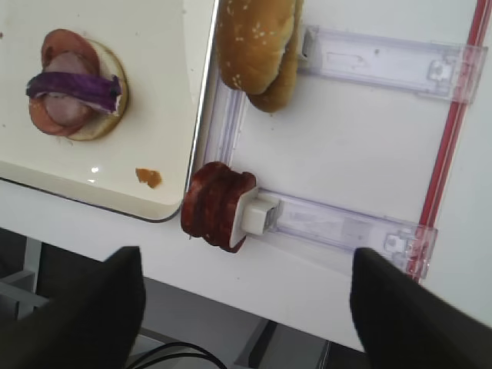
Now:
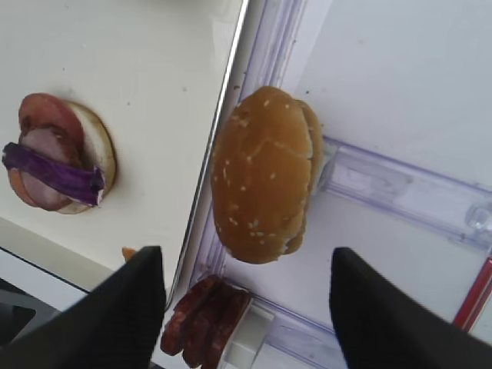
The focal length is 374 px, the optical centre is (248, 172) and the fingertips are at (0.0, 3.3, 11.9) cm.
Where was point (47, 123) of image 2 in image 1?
[67, 50]
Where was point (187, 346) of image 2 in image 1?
[205, 213]
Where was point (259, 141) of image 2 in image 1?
out of view
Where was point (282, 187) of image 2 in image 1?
out of view
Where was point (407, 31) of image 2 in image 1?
out of view
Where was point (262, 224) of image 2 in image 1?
[263, 26]
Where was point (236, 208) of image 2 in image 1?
[241, 26]
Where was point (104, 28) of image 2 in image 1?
out of view
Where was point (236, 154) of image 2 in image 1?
out of view
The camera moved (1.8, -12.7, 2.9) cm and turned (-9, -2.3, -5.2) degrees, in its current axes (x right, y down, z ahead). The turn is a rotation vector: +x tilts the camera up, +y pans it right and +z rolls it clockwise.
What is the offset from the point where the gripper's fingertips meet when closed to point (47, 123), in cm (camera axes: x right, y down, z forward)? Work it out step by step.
Match in image 1: (67, 50)
Lens distortion: small
Without the rotation = (67, 50) rotated by (9, 2.3, 5.2) degrees = (88, -33)
Shift in y = -33 - 123 = -156 px
Pixels from centre = -33 - 172 = -205 px
Depth = (focal length × move down - pixels from centre × move ahead) / shift = (374 × (-12.7) - (-205) × 2.9) / (-156) = (-4749.8 - (-594.5)) / (-156) = -4155.3 / (-156) = 26.6 cm
Right of the camera = (x - centre x) × depth / focal length = (47 - 248) × 26.6 / 374 = -14.3 cm
Down from the camera = (y - centre y) × depth / focal length = (123 - 172) × 26.6 / 374 = -3.5 cm
Offset = (right, down, depth) - fingertips = (-14.3, -3.5, 26.6) - (0.0, 3.3, 11.9) = (-14.3, -6.8, 14.7) cm
Is that point where the fingertips would close? no
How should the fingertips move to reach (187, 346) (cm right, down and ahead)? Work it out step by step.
Match in image 1: (205, 213)
Lens distortion: small
Without the rotation = (205, 213) rotated by (9, 2.3, 5.2) degrees = (219, 151)
Shift in y = 151 - 346 = -195 px
Pixels from centre = 151 - 172 = -21 px
Depth = (focal length × move down - pixels from centre × move ahead) / shift = (374 × (-12.7) - (-21) × 2.9) / (-195) = (-4749.8 - (-60.9)) / (-195) = -4688.9 / (-195) = 24.0 cm
Right of the camera = (x - centre x) × depth / focal length = (187 - 248) × 24.0 / 374 = -3.9 cm
Down from the camera = (y - centre y) × depth / focal length = (346 - 172) × 24.0 / 374 = 11.2 cm
Offset = (right, down, depth) - fingertips = (-3.9, 11.2, 24.0) - (0.0, 3.3, 11.9) = (-3.9, 7.9, 12.1) cm
Is that point where the fingertips would close? no
